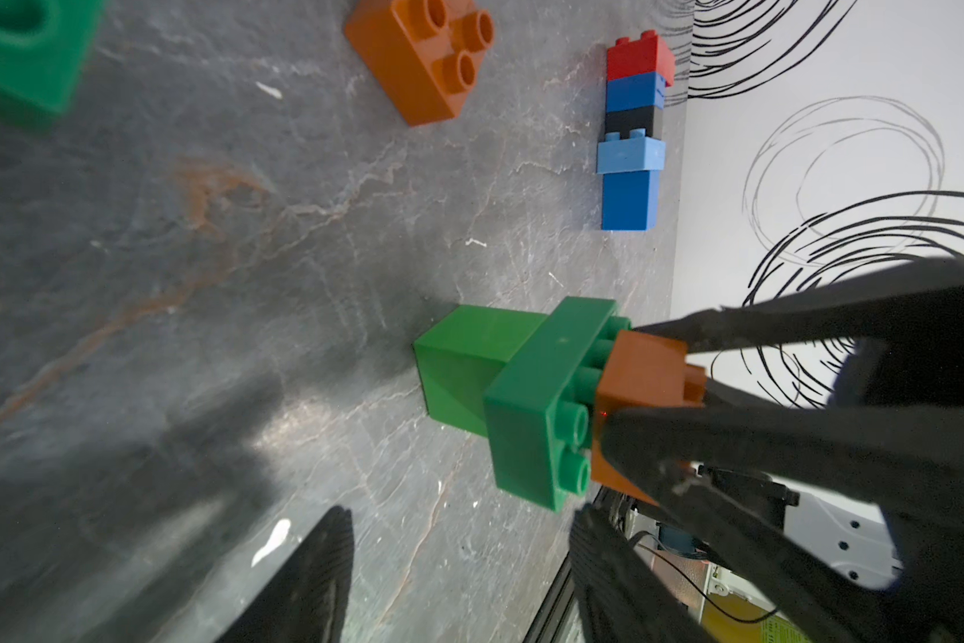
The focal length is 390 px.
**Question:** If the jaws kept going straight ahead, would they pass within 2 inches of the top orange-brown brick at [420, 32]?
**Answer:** Nope

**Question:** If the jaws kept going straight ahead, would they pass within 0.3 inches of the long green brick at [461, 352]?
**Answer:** Nope

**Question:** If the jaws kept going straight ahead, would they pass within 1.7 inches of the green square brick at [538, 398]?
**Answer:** Yep

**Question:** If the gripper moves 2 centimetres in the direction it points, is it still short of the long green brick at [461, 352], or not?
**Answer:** Yep

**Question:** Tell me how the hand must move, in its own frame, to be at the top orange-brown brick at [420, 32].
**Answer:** 0.4 inches to the left, 4.0 inches up and 2.1 inches forward

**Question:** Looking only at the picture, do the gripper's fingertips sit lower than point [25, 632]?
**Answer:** Nope

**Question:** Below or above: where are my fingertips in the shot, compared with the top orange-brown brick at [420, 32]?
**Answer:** Below

